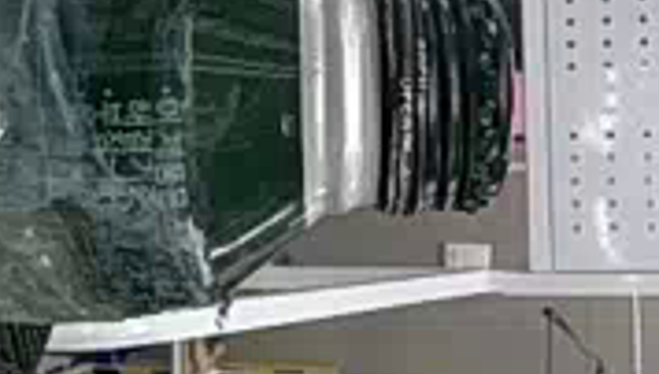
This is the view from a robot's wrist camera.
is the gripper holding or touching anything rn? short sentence I can't make out any gripper fingers in view, so I can't tell whether it's holding or touching anything.
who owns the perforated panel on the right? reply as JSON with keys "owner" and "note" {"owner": null, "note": "can't tell who owns it from the photo"}
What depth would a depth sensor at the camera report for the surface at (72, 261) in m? 0.095
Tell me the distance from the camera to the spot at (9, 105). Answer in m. 0.088
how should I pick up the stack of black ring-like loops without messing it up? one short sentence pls Grip around the whole stack so the loops stay together, and lift slowly in case they're loose or snagged.
